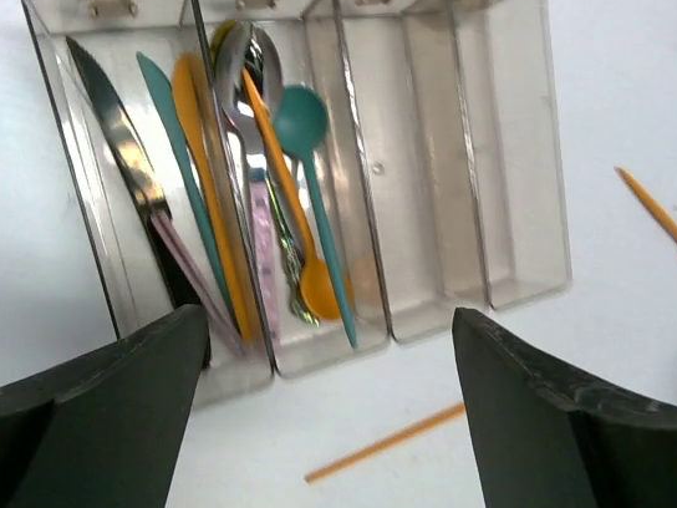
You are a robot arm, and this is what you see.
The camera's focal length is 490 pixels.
[request] please estimate depth for the surface at 105,217
I need it in cm.
[reply] 30.3 cm
[request] the surface at 612,61 further from lens than the surface at 64,176
[reply] yes
[request] Work out whether the surface at 551,492 or the surface at 35,339 is the more distant one.
[reply] the surface at 35,339
